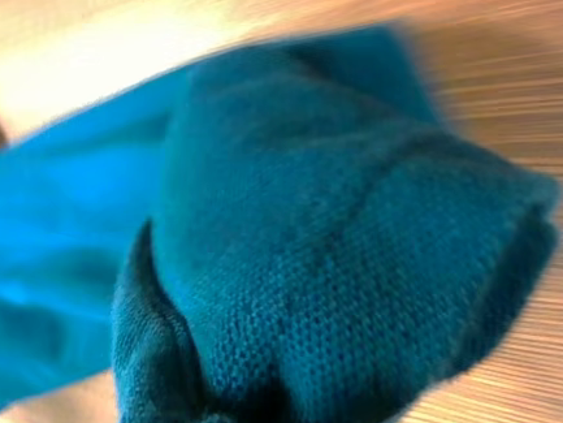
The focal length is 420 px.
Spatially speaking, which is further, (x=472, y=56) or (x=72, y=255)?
(x=72, y=255)

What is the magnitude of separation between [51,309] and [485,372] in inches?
10.53

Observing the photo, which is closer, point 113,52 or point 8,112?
point 113,52

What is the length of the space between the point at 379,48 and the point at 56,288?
0.24m

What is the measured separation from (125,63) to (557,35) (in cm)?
21.3

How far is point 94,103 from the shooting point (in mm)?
258

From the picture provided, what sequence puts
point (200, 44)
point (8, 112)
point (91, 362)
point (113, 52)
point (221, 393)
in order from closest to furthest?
point (221, 393)
point (200, 44)
point (113, 52)
point (91, 362)
point (8, 112)

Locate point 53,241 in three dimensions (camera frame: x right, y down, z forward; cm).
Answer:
(-15.3, 2.0, 26.9)

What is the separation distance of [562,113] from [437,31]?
0.176ft

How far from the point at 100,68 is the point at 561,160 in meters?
0.25

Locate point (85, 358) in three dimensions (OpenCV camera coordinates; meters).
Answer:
(-0.137, 0.102, 0.281)

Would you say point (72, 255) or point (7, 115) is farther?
point (7, 115)

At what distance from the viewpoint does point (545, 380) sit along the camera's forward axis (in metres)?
0.17

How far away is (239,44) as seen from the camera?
0.21 metres

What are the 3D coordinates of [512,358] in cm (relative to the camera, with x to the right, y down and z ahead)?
(9.1, 5.8, 17.3)

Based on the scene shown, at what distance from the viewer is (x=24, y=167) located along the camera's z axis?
0.28 metres

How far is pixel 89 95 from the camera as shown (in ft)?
0.87

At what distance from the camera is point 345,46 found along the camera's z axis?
0.601ft

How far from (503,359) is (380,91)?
0.389 feet

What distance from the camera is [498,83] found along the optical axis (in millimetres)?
163

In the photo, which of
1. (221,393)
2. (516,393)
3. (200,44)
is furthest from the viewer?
(200,44)

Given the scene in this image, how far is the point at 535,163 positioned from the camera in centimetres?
16.2

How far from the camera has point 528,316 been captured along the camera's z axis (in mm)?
169
